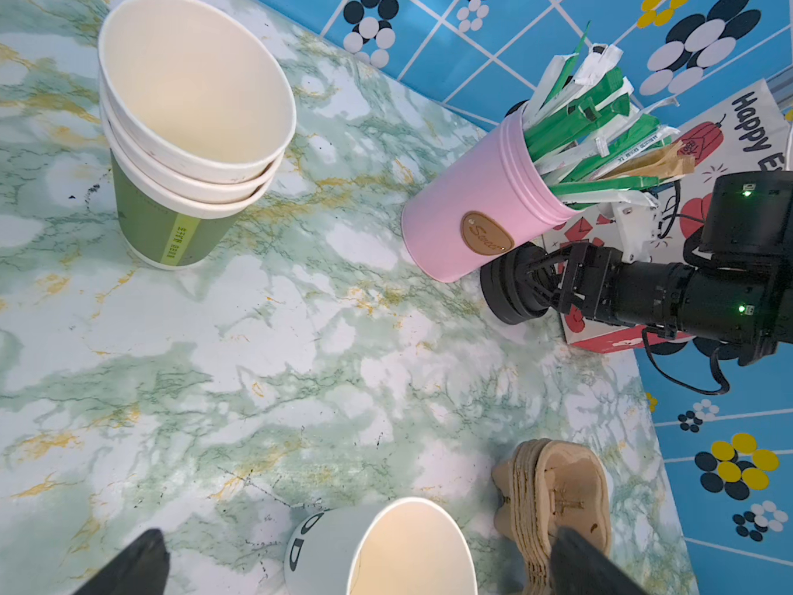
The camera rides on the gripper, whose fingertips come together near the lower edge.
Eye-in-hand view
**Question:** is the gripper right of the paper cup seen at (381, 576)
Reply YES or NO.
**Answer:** NO.

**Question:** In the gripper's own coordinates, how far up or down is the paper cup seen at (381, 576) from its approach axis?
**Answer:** 19.4 cm down.

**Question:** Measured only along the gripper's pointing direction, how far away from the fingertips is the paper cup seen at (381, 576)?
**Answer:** ~11.7 cm.

